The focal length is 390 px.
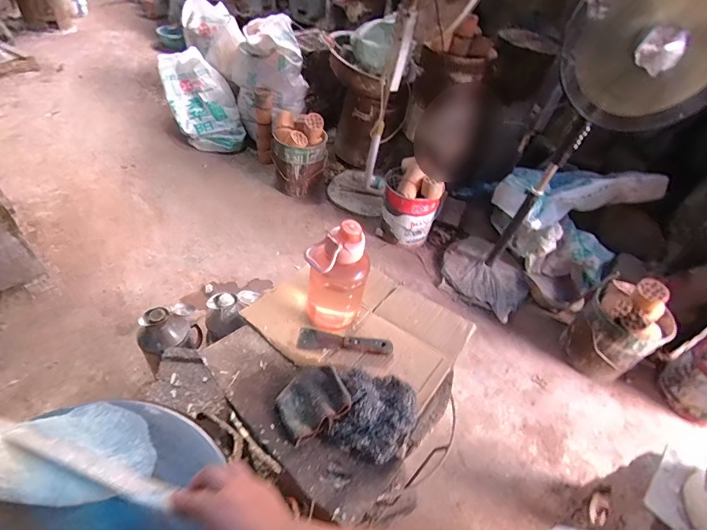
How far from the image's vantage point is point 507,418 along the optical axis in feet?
4.938

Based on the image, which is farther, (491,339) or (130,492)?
(491,339)

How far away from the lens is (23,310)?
157.5 cm

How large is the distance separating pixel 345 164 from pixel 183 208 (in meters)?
1.151

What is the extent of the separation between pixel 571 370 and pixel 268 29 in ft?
8.087

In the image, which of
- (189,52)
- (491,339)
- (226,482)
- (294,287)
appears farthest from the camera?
(189,52)

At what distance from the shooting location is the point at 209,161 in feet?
8.453

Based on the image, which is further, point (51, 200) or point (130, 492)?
point (51, 200)

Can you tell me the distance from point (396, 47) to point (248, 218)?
117.2cm

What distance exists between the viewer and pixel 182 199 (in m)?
2.255

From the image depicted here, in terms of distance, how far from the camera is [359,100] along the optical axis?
2361 millimetres

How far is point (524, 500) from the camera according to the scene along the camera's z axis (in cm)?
131.0

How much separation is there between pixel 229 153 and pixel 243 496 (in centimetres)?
257.9

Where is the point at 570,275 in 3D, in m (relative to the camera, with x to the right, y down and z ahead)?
(1.090, 0.054, 1.953)

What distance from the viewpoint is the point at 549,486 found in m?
1.349

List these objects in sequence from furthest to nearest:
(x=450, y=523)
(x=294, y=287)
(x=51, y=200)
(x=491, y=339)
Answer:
(x=51, y=200) > (x=491, y=339) > (x=450, y=523) > (x=294, y=287)

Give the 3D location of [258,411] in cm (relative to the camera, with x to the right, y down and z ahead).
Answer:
(-16.1, 24.8, 65.9)

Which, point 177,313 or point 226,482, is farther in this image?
point 177,313

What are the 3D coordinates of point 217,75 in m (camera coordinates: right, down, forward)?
(-0.877, -1.220, 2.506)

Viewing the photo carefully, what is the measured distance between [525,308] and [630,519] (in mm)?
971

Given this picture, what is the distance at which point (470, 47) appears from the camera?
2235 mm

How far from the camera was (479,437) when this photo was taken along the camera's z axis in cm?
144.8

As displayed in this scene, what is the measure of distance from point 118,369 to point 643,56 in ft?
6.765
